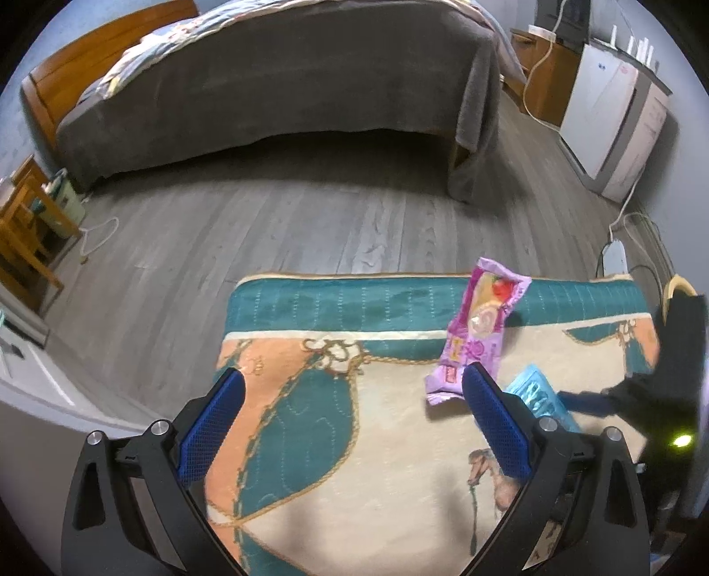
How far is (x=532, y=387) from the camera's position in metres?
0.162

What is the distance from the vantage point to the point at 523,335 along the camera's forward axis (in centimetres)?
20.4

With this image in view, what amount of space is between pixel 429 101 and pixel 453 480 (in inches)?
25.15

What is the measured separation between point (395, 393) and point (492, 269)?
12.0 cm

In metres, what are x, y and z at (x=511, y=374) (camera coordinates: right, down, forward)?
(0.129, 0.068, 0.192)

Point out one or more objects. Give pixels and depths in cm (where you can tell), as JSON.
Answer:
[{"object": "white cabinet", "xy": [616, 120]}, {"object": "wrapper", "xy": [479, 332], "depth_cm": 18.7}, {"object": "blister pack", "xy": [539, 397], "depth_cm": 15.8}, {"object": "grey cover", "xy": [284, 89], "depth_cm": 50.7}, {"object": "power strip", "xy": [614, 257]}]

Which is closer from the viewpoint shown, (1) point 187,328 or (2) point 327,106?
(1) point 187,328

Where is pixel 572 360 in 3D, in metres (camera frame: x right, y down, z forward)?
(0.203, 0.063, 0.190)

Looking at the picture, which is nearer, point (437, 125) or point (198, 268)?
point (437, 125)

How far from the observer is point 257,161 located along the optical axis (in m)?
0.752

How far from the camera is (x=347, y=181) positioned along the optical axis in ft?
2.195

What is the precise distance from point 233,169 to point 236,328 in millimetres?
723

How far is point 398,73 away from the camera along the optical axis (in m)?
0.434

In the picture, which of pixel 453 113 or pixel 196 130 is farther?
pixel 196 130

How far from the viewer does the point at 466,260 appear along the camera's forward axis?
1.751 feet

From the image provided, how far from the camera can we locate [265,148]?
31.04 inches

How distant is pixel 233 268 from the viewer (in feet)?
1.799

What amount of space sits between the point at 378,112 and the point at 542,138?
900 mm
